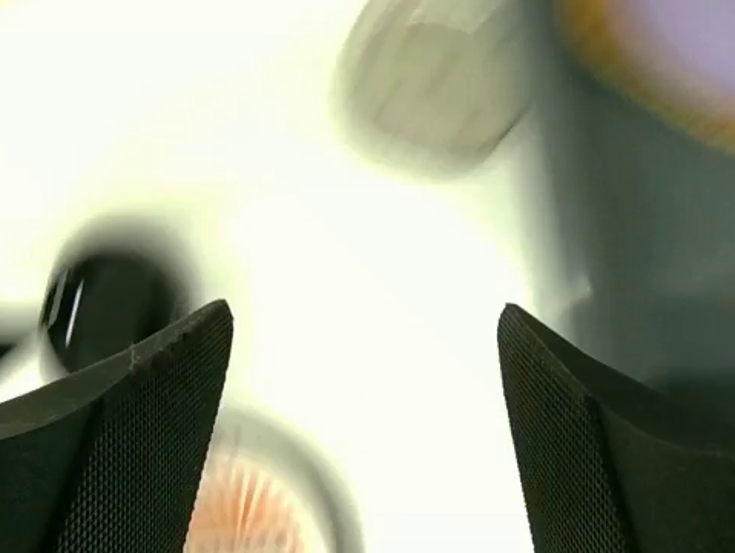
In camera coordinates, the spot at pixel 102,139 has a depth of 0.544 metres.
The scene depth at the spot at pixel 729,327 is 0.359 metres.
The spot at pixel 37,421 is at a depth of 0.079 metres.
The spot at pixel 711,68 and the spot at pixel 369,504 sit about 0.364 metres from each other.
Behind the spot at pixel 369,504, at a greater camera distance, sits the spot at pixel 2,100, by 0.152 metres.
